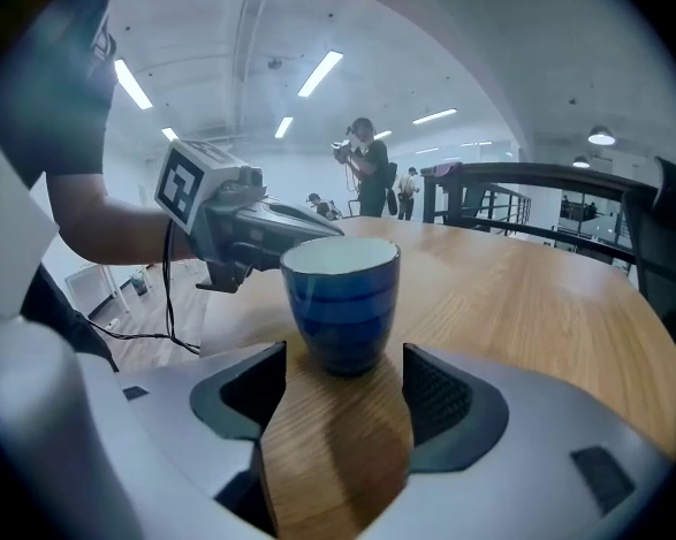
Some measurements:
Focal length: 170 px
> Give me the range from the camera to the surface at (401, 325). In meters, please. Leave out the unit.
0.176
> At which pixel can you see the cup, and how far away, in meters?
(340, 305), 0.098 m
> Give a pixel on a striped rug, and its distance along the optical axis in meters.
Striped rug not found
